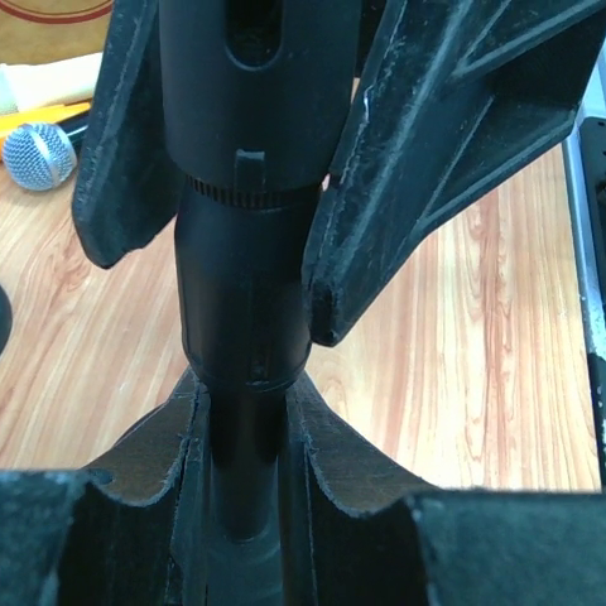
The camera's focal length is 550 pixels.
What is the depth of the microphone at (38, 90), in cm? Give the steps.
Actual span ≈ 3.4 cm
Endpoints: (34, 65), (41, 107)
Span in pixels = √((41 - 34)² + (107 - 65)²) = 43 px
Depth = focal length × actual span / span in pixels = 550 × 3.4 / 43 = 43.5 cm
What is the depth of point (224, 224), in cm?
7.7
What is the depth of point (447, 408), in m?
0.345
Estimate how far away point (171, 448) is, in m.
0.086
